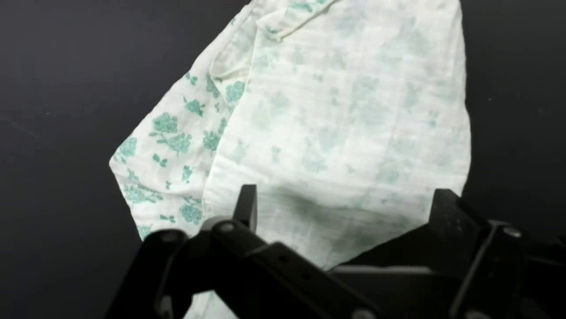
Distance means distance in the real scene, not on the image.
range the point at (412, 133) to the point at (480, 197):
3.2 inches.
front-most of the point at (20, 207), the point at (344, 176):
The point at (344, 176).
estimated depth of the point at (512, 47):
7.4 inches.
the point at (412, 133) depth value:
6.5 inches.
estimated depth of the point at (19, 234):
9.5 inches.
